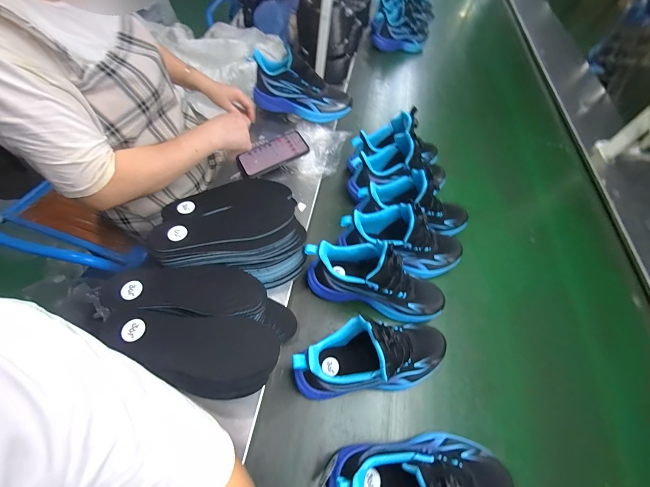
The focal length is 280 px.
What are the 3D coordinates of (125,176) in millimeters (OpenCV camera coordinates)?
(-296, -99, 418)

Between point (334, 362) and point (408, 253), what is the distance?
0.802 feet

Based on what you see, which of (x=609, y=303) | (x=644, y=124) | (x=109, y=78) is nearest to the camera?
(x=109, y=78)

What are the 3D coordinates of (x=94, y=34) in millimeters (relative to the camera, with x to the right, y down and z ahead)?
(-349, -316, 426)

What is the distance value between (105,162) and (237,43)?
815 mm

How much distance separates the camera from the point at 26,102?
330 mm

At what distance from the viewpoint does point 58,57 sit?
0.36 m

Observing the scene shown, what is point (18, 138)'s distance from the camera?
1.139 ft

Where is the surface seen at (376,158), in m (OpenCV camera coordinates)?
(0.117, -0.195, 0.650)

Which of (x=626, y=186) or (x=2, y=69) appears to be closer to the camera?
(x=2, y=69)

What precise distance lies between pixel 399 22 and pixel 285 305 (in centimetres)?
117.9

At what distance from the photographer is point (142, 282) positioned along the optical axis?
1.314ft

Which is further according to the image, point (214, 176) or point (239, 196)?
point (214, 176)

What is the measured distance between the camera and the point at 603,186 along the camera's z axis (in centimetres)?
82.1

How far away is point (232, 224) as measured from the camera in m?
0.45

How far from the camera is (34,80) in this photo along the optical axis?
335mm

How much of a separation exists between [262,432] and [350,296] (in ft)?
0.83

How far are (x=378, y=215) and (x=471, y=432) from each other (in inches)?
15.70

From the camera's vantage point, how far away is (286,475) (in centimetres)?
40.6

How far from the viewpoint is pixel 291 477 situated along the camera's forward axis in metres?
0.41

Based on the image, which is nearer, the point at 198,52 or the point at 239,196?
the point at 239,196

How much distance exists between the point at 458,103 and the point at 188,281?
1057mm

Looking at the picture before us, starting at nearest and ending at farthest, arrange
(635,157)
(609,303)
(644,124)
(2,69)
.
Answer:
(2,69) → (609,303) → (644,124) → (635,157)
